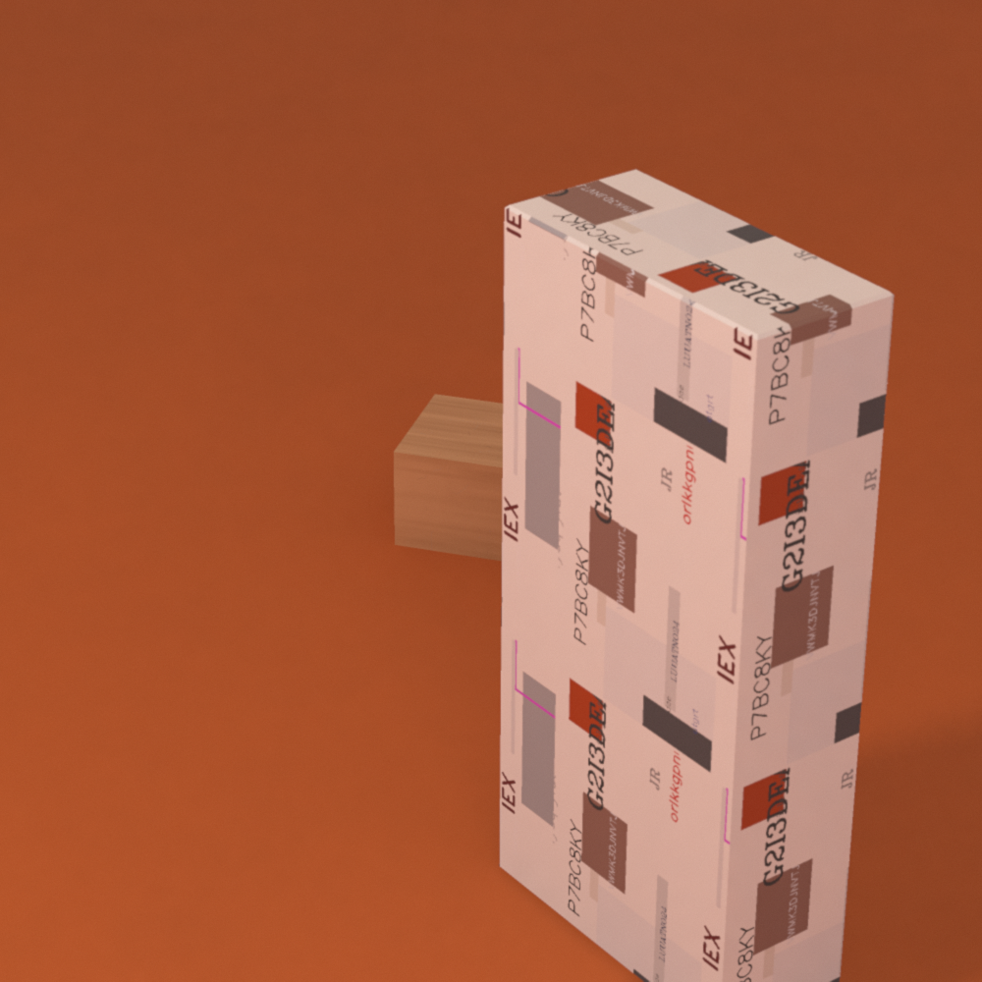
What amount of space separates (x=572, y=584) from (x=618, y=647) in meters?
0.020

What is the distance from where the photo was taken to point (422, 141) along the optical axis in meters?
1.191

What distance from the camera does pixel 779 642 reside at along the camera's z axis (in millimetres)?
628

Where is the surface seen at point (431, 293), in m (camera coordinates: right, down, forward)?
(-0.022, -0.074, 1.055)

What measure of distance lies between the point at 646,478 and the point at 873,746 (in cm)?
18.6

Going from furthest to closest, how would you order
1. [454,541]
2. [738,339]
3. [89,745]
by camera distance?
[454,541] → [89,745] → [738,339]

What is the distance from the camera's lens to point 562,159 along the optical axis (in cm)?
117.4

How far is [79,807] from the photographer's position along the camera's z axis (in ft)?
2.490

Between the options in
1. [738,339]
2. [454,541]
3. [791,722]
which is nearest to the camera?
[738,339]

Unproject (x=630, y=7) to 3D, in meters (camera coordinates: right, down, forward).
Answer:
(0.067, -0.230, 1.346)

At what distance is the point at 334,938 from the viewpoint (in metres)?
0.709

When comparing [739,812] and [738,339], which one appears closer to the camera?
[738,339]

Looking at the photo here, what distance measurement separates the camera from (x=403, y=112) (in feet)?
4.007

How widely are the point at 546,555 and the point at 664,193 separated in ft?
0.298

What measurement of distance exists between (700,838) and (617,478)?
0.087 metres

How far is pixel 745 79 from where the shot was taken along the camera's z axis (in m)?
1.260

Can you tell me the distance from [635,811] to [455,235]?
46.6cm

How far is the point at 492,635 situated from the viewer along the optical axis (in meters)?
0.838

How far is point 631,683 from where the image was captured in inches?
25.99

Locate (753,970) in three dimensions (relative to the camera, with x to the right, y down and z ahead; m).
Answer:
(0.062, 0.114, 0.670)

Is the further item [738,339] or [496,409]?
[496,409]

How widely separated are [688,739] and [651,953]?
2.67 inches
